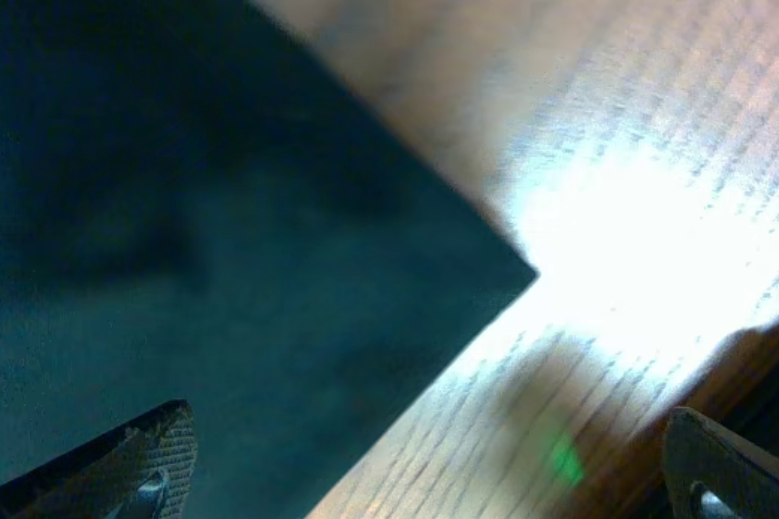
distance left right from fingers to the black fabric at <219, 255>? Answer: Left 56 millimeters.
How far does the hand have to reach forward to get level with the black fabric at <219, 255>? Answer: 47 millimeters.
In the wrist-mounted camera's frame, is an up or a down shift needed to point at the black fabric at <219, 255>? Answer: Up.
